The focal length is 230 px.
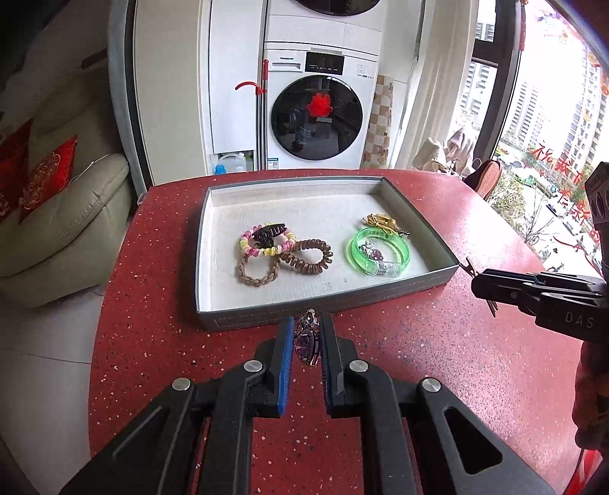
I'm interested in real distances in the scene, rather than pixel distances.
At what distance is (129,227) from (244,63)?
3.308 ft

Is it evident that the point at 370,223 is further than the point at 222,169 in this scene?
No

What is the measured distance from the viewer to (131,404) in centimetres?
13.9

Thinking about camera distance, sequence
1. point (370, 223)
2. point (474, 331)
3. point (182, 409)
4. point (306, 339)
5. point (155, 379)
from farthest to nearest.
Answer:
point (370, 223) → point (474, 331) → point (155, 379) → point (306, 339) → point (182, 409)

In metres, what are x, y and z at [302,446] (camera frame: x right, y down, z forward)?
(-0.004, 0.145, 0.141)

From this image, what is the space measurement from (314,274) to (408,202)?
192 mm

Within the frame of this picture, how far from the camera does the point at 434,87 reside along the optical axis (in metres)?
0.831

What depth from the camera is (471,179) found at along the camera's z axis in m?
0.751

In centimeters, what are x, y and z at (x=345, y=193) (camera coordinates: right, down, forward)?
(6.3, -11.3, 38.1)

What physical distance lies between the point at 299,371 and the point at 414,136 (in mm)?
1348

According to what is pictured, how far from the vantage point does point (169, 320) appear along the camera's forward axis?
20.7 cm

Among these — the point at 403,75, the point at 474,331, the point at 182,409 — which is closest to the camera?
the point at 182,409

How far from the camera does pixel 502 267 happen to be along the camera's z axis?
0.992 feet

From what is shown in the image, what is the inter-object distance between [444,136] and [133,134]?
143.7cm

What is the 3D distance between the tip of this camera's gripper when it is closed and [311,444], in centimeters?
11.0

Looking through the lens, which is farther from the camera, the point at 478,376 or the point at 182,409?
the point at 478,376

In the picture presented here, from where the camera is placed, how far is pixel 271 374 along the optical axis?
0.237 ft

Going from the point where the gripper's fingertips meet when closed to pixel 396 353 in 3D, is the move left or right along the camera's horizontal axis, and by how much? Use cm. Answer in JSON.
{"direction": "right", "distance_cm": 8.6}

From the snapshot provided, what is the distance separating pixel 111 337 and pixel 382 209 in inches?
16.38

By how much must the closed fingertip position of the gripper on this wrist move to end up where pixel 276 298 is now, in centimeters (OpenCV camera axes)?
(-3.1, 0.3, 10.3)

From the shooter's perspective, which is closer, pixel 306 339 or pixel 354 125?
pixel 306 339

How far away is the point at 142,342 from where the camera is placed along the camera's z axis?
18.4cm

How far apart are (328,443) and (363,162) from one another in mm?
1525

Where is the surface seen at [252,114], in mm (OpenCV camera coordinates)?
(-278, -749, 1012)

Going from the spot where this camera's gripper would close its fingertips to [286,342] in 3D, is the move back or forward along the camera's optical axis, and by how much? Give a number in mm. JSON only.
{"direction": "back", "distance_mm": 41}

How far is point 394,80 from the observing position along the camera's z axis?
1.081 metres

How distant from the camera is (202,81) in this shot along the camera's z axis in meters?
0.667
